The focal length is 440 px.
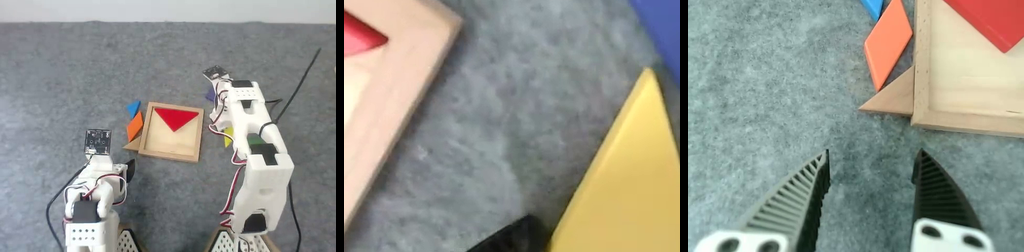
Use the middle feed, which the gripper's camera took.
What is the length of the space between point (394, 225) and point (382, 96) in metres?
0.04

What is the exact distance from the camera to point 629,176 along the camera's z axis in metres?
0.10

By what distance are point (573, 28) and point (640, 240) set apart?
0.174 feet

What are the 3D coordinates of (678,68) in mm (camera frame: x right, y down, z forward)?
(35, -12, 92)

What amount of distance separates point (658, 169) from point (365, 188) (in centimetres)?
7.1

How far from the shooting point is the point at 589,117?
0.348 ft

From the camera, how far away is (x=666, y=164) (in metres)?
0.10

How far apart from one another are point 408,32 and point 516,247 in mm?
56

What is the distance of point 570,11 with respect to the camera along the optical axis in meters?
0.10

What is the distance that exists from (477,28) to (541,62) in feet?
0.05

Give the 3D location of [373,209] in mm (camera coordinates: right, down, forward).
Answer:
(-37, 23, 122)

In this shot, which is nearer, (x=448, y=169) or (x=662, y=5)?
(x=662, y=5)

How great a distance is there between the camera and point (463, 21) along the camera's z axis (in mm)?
101

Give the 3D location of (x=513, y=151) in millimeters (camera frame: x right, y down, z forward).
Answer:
(0, 6, 112)

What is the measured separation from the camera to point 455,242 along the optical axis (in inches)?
4.88

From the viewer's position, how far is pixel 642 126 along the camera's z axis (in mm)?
98

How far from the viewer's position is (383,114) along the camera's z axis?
103 mm

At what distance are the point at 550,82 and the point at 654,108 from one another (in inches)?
0.96

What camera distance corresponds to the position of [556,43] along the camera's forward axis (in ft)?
0.33
